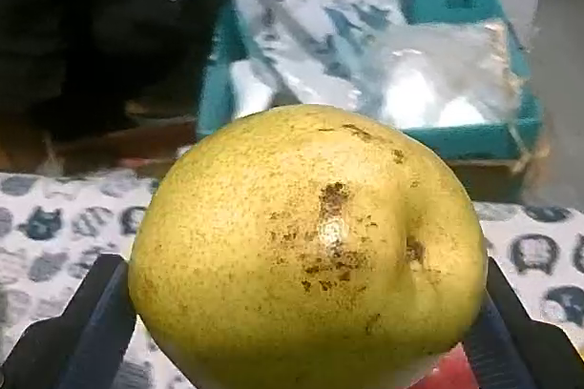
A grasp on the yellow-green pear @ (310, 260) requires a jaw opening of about 0.06m.
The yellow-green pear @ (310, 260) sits 0.08m from the camera.
